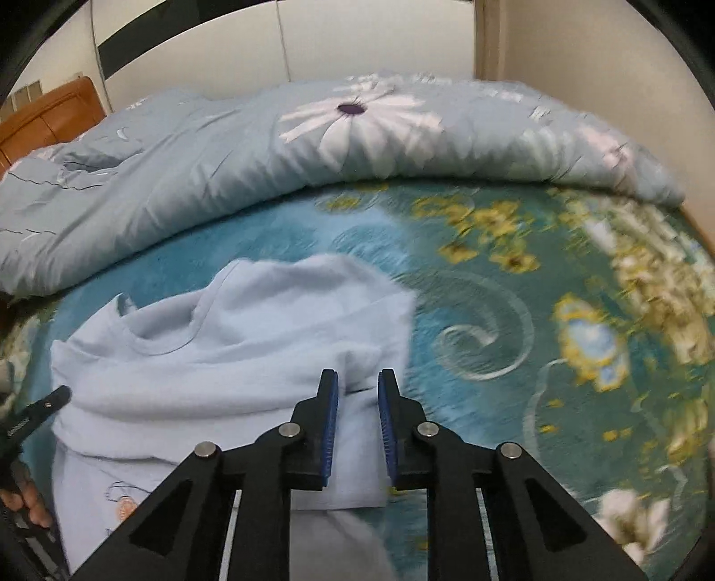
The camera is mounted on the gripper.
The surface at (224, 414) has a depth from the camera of 144 millimetres.
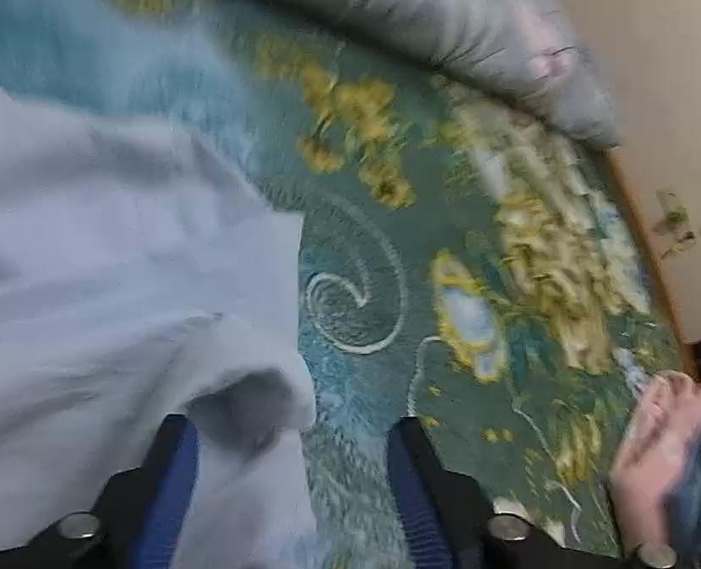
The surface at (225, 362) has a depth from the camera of 147 millimetres.
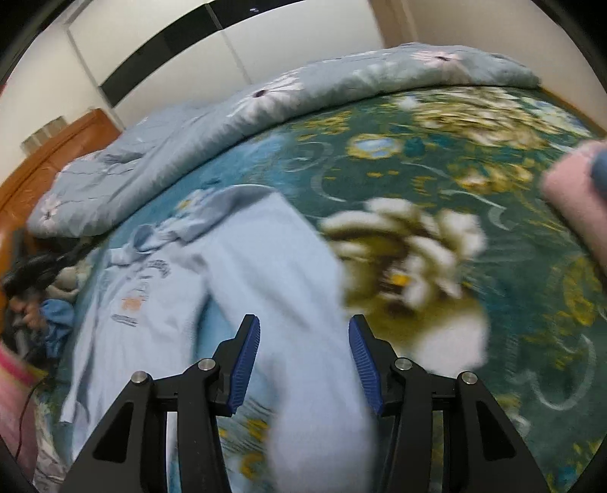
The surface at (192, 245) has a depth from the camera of 277 millimetres.
